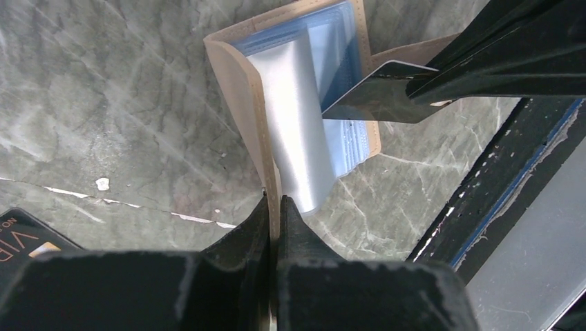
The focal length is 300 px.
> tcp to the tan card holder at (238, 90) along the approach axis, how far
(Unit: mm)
21 millimetres.
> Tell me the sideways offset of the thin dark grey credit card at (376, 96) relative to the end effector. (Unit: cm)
Right by 4.9 centimetres.
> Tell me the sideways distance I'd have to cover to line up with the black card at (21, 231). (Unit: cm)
Left by 12.3 centimetres.
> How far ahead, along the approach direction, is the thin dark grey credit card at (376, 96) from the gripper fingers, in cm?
4.5 centimetres.
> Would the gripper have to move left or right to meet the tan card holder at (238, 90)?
Left.
